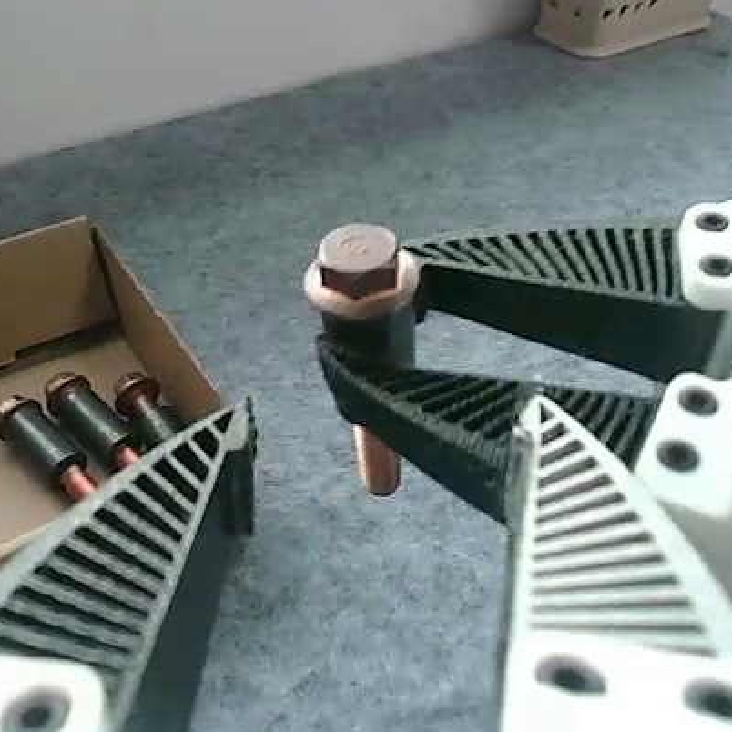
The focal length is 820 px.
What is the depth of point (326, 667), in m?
0.270
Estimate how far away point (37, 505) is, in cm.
31.2
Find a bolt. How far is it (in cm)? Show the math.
Pixel: (357, 252)
Edges: (317, 262), (396, 262)
Size in pixels = 396 - 317 = 79 px
Actual size ≈ 1.4 cm
Depth = focal length * actual size / size in pixels = 820 * 1.4 / 79 = 14.5 cm
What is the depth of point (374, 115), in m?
0.569
